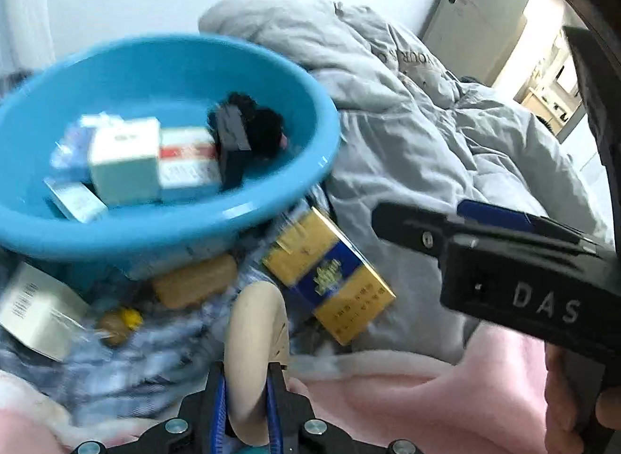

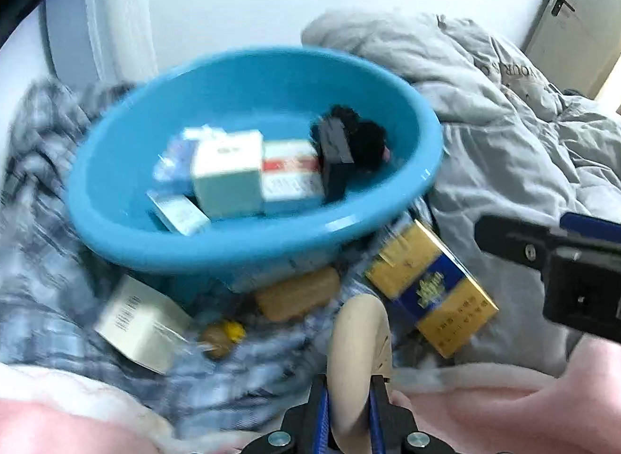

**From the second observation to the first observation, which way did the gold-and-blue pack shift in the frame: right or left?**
left

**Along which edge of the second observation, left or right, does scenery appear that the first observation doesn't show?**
left

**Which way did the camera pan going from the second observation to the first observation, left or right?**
right

